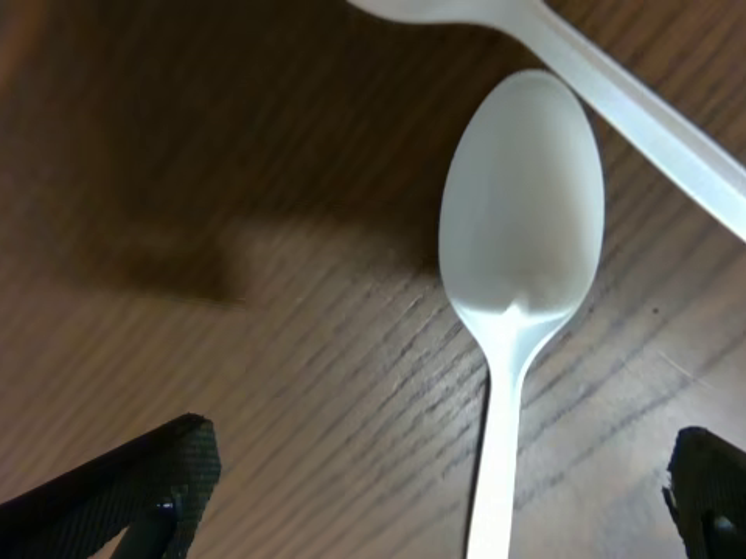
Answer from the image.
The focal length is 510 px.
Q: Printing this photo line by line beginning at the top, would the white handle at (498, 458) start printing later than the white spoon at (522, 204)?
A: Yes.
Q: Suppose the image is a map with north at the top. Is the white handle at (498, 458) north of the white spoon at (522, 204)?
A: No.
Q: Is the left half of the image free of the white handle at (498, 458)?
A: Yes.
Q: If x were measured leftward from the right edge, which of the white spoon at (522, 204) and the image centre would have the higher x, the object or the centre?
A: The centre.
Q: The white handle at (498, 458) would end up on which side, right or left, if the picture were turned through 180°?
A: Left.
